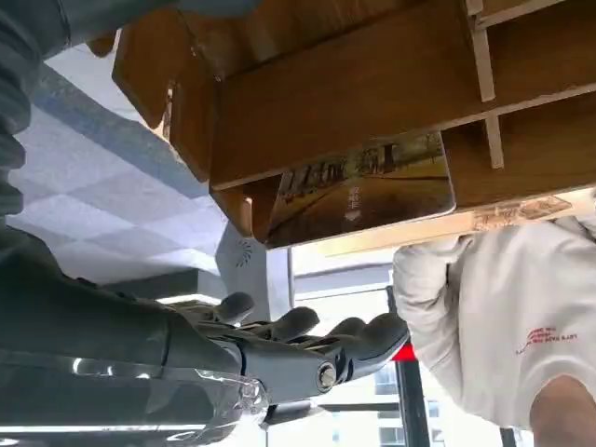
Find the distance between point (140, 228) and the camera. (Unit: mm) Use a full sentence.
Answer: From the lens, point (140, 228) is about 2480 mm away.
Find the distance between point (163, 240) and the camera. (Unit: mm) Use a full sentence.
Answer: From the lens, point (163, 240) is about 2715 mm away.
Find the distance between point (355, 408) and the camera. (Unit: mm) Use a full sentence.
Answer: From the lens, point (355, 408) is about 3624 mm away.
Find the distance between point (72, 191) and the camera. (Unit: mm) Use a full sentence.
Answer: From the lens, point (72, 191) is about 1993 mm away.
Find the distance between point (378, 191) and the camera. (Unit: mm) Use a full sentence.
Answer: From the lens, point (378, 191) is about 119 mm away.
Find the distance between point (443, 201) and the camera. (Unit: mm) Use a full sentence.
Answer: From the lens, point (443, 201) is about 104 mm away.
